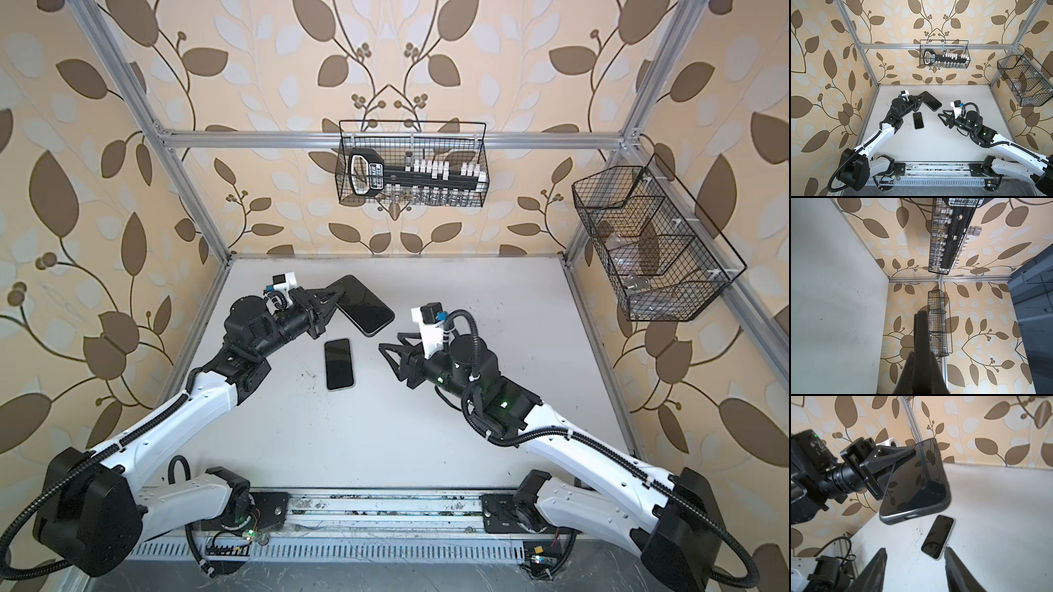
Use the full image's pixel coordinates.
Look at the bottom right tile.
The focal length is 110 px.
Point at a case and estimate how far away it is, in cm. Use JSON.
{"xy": [917, 484], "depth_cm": 11.8}
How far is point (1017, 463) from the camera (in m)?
0.482
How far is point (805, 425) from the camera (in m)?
0.461
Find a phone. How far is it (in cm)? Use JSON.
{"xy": [939, 537], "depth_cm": 38.4}
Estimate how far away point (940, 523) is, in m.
0.416
